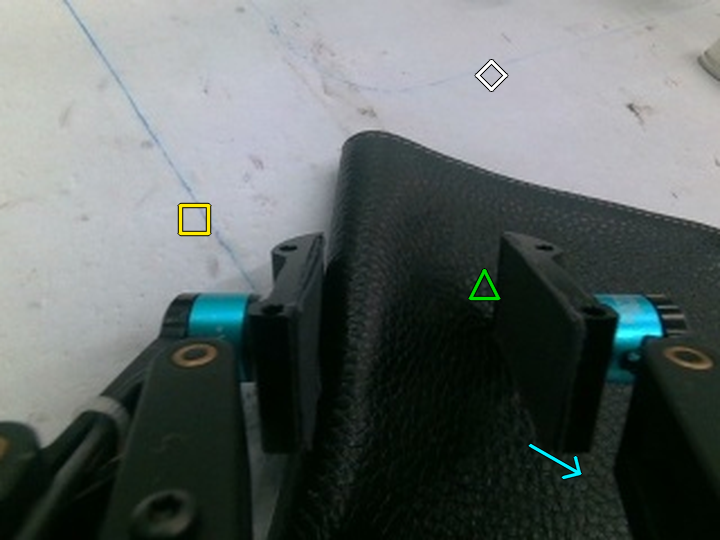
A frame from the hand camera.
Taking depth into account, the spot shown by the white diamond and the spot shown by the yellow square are 12 cm apart.
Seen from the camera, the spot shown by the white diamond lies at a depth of 18 cm.
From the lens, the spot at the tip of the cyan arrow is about 9 cm away.
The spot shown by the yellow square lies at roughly 12 cm from the camera.
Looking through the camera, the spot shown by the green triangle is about 10 cm away.
